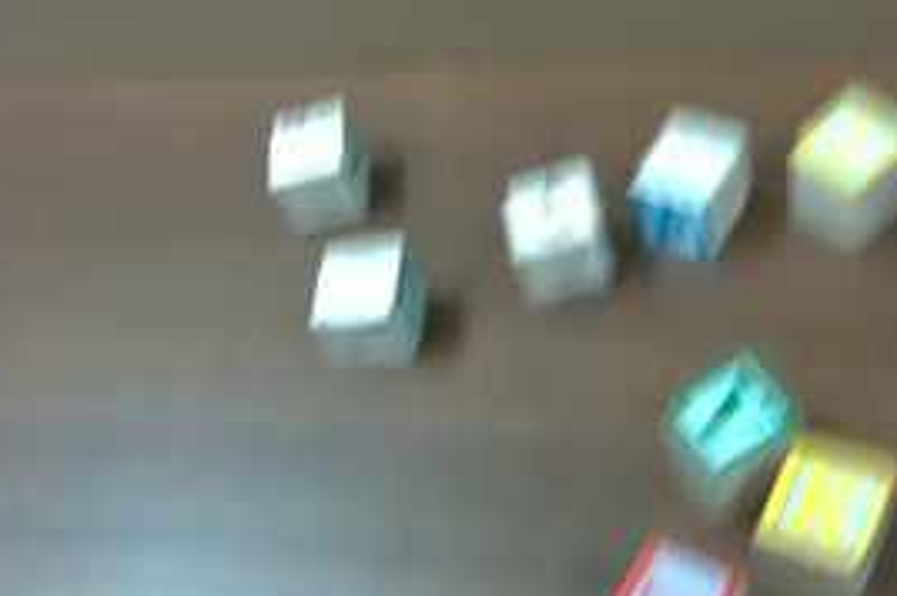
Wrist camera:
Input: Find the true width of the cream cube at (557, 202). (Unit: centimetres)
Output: That'd be about 3.3 cm.
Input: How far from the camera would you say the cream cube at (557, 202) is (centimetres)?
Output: Depth: 37.8 cm.
